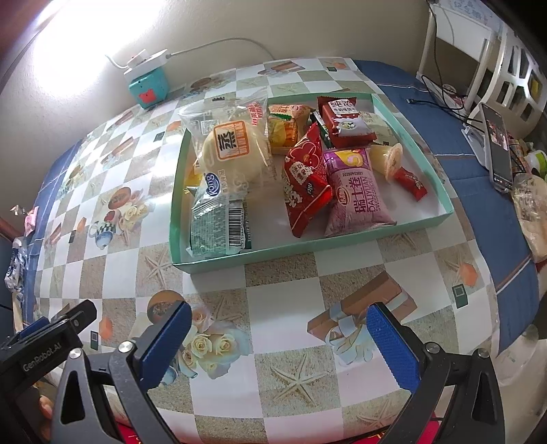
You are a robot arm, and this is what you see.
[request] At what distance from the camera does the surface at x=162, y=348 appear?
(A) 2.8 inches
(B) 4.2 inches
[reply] (A) 2.8 inches
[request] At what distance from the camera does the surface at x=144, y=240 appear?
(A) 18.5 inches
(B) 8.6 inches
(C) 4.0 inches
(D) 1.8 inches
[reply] (B) 8.6 inches
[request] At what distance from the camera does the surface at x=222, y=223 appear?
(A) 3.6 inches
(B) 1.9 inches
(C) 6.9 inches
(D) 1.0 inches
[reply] (C) 6.9 inches
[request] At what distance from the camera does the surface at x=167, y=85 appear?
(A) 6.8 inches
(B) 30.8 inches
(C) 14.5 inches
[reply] (C) 14.5 inches
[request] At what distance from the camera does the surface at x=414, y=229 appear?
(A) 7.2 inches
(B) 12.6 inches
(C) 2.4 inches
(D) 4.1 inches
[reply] (A) 7.2 inches
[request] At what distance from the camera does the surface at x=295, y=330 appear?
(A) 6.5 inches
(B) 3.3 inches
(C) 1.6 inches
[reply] (A) 6.5 inches
